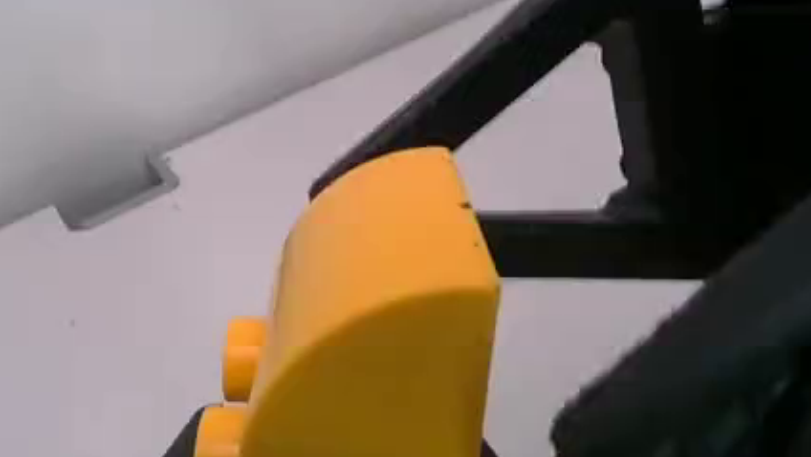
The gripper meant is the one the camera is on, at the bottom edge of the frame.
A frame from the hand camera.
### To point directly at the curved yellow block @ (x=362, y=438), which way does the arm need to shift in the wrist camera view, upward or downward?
Should be up.

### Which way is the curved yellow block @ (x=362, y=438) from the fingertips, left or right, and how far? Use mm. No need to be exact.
Maybe 3 millimetres to the right.

